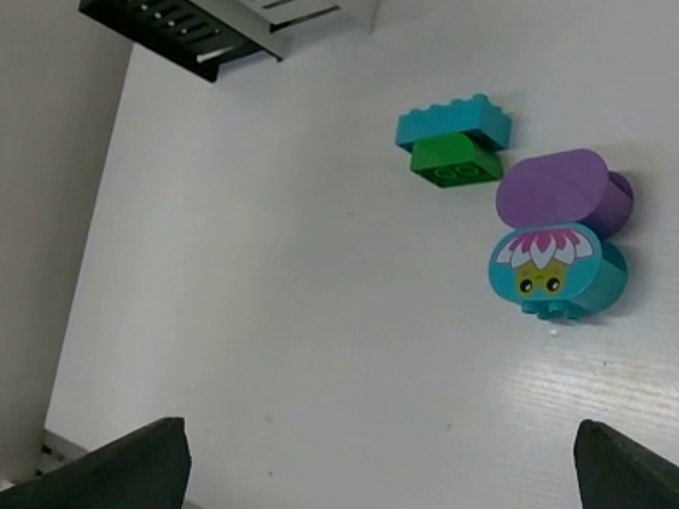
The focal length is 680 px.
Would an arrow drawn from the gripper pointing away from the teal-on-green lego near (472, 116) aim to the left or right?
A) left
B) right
A)
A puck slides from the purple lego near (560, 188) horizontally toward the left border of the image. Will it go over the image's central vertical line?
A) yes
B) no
A)
